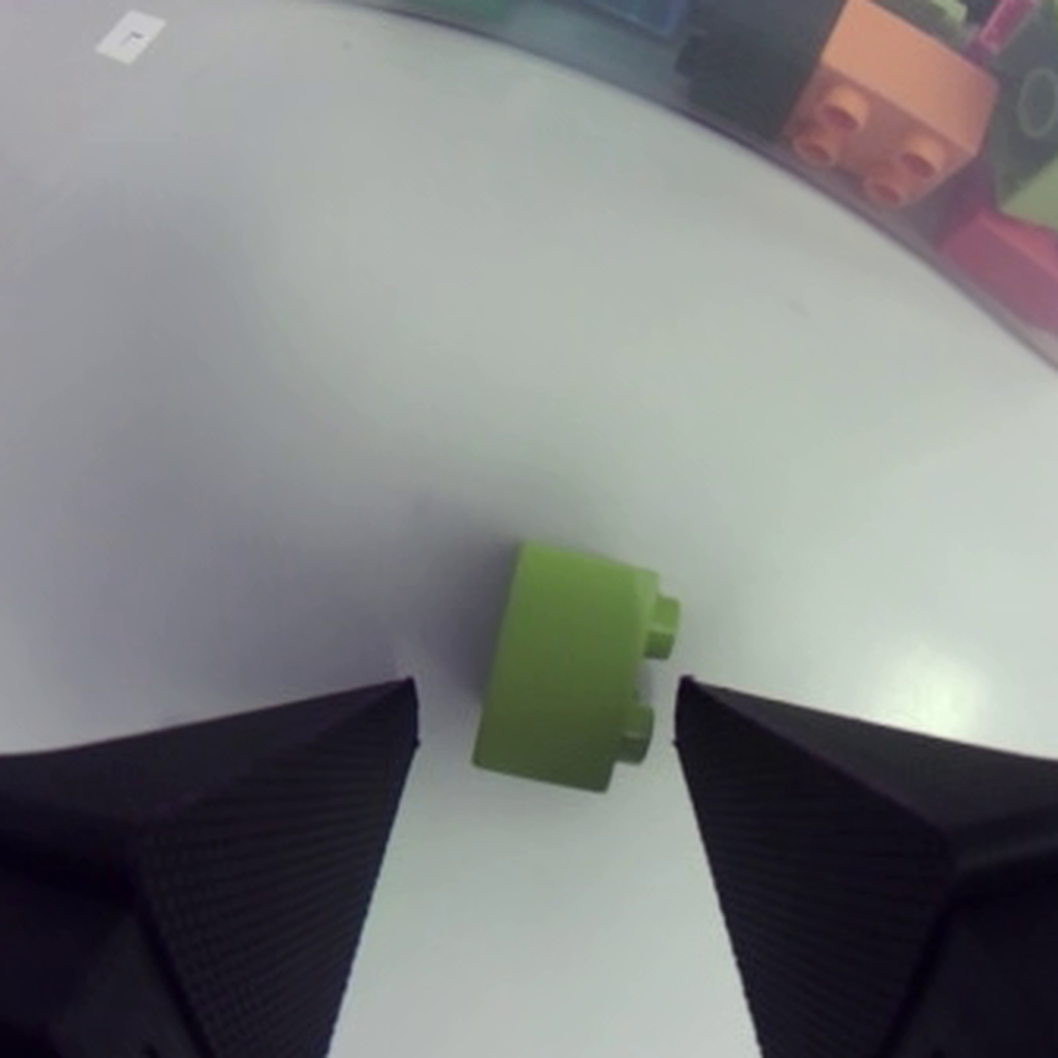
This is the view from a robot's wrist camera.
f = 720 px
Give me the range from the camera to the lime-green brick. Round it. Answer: 9 centimetres.
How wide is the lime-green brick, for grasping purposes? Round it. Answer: 2 centimetres.
